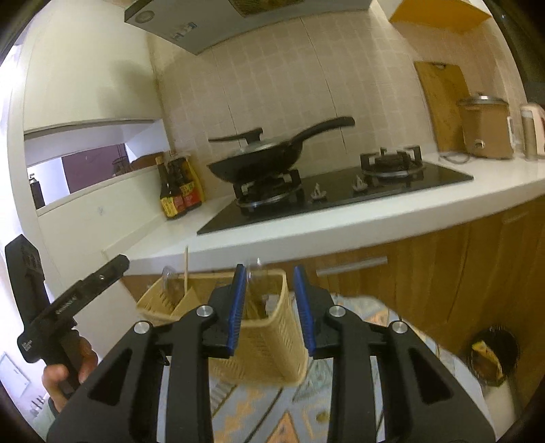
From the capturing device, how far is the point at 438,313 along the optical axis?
39.9cm

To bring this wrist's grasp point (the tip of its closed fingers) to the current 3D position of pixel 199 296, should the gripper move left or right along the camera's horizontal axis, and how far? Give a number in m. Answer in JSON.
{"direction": "left", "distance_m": 0.098}

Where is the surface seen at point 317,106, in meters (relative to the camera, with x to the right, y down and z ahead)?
(0.200, -0.498, 0.789)

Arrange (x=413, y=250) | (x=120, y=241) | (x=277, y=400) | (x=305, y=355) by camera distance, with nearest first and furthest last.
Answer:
(x=277, y=400)
(x=305, y=355)
(x=413, y=250)
(x=120, y=241)

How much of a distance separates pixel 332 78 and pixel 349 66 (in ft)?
0.349

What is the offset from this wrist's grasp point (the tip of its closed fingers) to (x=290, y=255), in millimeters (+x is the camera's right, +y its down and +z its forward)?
(33, 27, 257)

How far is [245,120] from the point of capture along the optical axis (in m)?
0.869

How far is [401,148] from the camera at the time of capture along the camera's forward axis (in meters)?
0.777

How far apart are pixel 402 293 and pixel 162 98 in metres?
1.311

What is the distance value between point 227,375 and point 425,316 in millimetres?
511

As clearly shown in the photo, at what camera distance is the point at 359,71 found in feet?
2.244

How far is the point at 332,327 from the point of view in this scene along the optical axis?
7.0 centimetres

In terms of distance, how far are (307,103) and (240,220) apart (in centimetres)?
62.1

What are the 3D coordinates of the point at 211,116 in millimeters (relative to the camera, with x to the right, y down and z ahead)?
(-288, -503, 882)

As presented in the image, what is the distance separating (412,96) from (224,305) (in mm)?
1073

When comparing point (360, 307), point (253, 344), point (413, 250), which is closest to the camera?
point (253, 344)

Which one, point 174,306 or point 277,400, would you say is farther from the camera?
point 174,306

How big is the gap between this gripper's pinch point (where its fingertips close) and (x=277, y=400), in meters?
0.201

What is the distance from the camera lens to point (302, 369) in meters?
0.222

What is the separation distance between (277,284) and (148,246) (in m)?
0.520

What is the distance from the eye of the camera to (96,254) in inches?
19.19

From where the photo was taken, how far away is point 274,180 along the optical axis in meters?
0.677

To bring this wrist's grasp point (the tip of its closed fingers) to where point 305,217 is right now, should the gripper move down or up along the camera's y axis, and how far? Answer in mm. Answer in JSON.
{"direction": "up", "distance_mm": 45}

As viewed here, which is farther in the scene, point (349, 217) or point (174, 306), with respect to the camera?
point (349, 217)

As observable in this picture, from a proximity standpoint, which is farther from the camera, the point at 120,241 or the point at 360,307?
the point at 120,241

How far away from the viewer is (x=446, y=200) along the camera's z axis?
298 millimetres

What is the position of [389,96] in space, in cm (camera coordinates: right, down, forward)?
(52.5, -55.5, 69.9)
